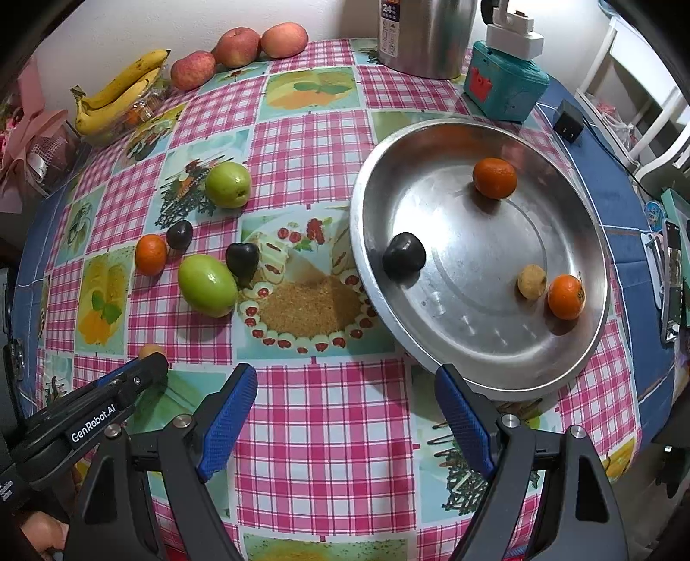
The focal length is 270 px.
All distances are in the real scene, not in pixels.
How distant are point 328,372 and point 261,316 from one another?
2.51 inches

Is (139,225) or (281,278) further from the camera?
(139,225)

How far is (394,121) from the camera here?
0.23 metres

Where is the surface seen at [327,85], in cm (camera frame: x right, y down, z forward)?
(-2.1, -25.9, 24.9)

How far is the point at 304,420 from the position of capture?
0.541 ft

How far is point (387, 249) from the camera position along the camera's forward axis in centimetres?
18.4

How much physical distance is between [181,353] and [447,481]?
22.2 centimetres

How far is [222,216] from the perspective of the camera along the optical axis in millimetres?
211

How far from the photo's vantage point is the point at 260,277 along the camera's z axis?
0.643 ft

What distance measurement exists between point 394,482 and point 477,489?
0.201ft

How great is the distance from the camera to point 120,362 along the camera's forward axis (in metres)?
0.18

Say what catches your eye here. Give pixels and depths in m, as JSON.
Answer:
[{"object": "metal tray", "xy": [435, 143], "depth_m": 0.196}]

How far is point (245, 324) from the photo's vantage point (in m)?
0.19

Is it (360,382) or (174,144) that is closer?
(360,382)

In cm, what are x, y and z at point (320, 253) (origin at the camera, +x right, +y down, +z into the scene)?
(-1.8, -3.3, 19.7)

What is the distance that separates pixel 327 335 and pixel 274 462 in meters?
0.10

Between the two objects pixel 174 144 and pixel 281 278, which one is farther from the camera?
pixel 174 144

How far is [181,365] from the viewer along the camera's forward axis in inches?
7.14
